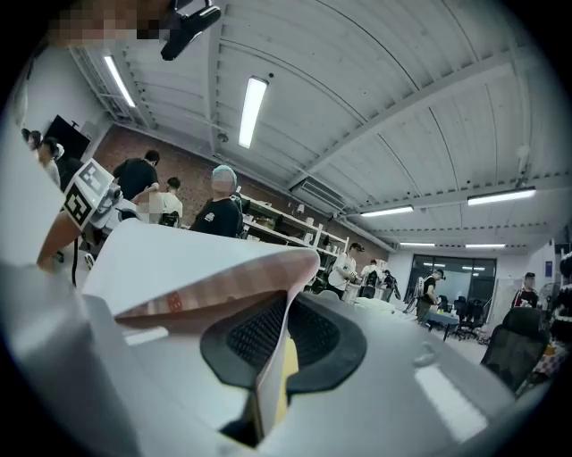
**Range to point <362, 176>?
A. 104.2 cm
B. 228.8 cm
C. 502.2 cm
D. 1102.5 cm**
B

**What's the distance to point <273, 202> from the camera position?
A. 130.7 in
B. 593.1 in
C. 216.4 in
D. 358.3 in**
A

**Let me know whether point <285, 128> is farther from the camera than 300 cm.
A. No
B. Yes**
A

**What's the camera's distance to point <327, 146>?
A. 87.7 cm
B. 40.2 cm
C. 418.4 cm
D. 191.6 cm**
D

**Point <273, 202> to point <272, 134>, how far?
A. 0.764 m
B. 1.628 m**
B

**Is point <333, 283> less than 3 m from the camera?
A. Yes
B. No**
A

